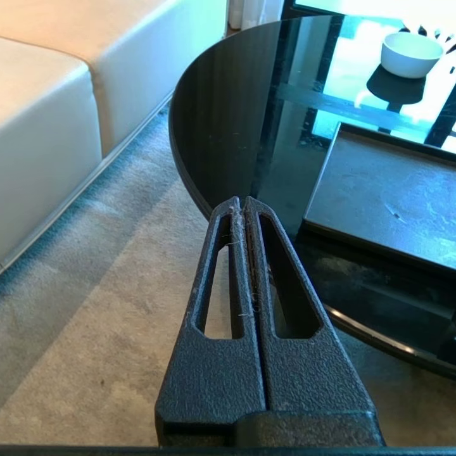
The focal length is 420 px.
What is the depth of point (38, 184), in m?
0.84
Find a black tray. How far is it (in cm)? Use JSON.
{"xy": [413, 201], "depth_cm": 56.1}
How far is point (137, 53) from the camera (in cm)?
103.8
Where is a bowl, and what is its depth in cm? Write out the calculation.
Position in the image: (410, 51)
Endpoints: (381, 49), (437, 61)
Apparent size = sqrt((437 - 381)^2 + (61 - 49)^2) = 57 px
Actual size: about 10.6 cm
Depth = focal length * actual size / apparent size = 420 * 10.6 / 57 = 78.1 cm
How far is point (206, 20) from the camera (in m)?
1.41
